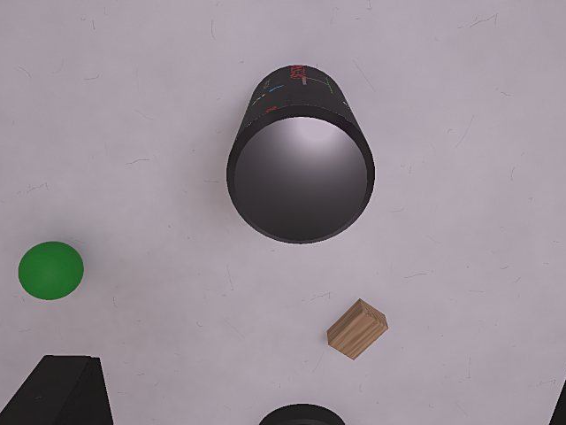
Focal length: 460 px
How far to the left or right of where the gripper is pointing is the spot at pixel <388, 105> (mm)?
56 right
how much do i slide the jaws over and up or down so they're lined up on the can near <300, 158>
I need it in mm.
5 left, 10 up
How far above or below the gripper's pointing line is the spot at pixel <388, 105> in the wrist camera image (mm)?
5 up
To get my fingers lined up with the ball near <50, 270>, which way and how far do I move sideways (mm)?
176 left
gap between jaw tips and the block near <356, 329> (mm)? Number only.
280
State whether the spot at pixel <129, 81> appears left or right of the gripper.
left
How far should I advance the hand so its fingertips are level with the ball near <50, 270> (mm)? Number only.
201
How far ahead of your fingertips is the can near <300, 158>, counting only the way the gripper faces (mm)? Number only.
117
